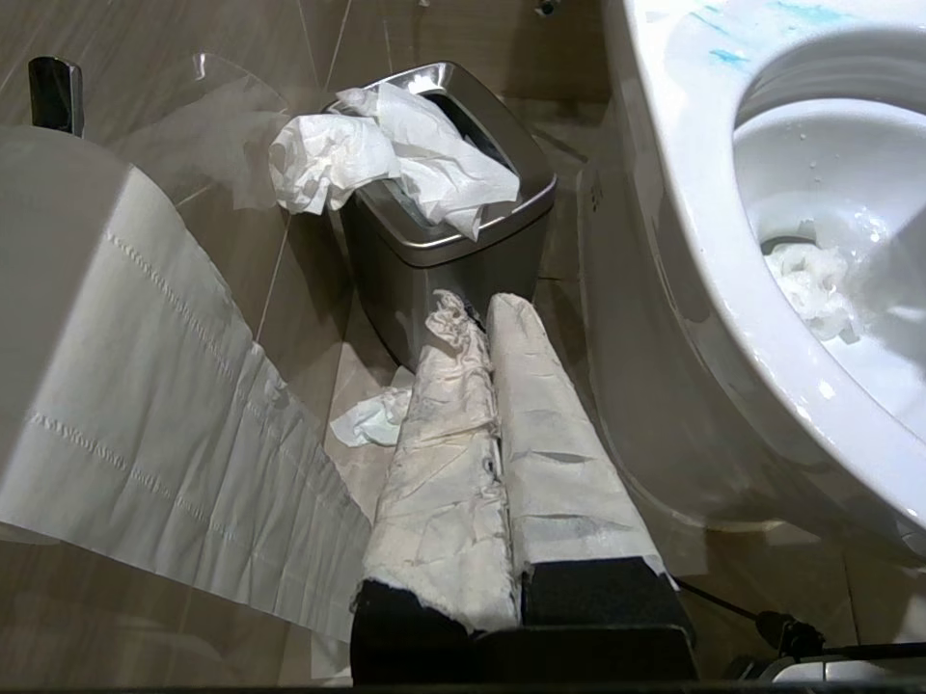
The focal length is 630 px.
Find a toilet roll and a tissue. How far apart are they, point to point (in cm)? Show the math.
Toilet roll: at (51, 398), depth ≈ 13.8 cm
Tissue: at (454, 179), depth ≈ 54.6 cm
Offset across the image ≈ 19.4 cm
Depth offset = 54.6 - 13.8 = 40.8 cm
Total distance = sqrt(offset across the image^2 + depth offset^2) = sqrt(19.4^2 + 40.8^2) = 45.2 cm
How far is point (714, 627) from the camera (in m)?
0.628
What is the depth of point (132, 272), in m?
0.160
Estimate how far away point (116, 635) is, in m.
0.324
